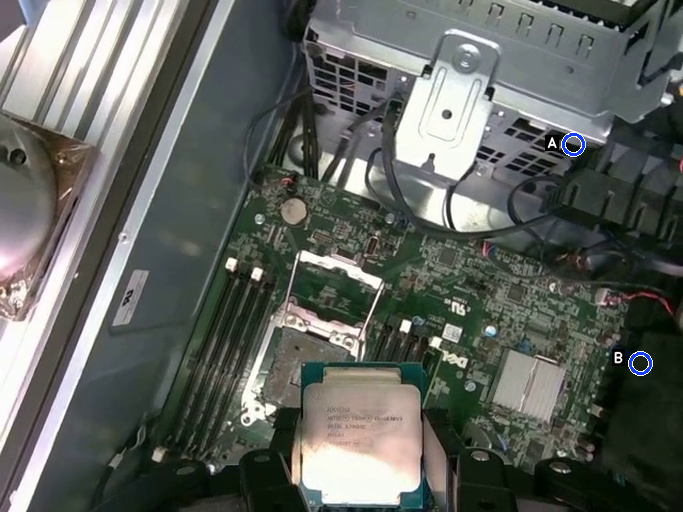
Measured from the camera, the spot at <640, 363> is 285 millimeters away.
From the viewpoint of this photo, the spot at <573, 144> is 264 millimeters away.
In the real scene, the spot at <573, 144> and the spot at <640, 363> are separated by 155 millimeters, point to point.
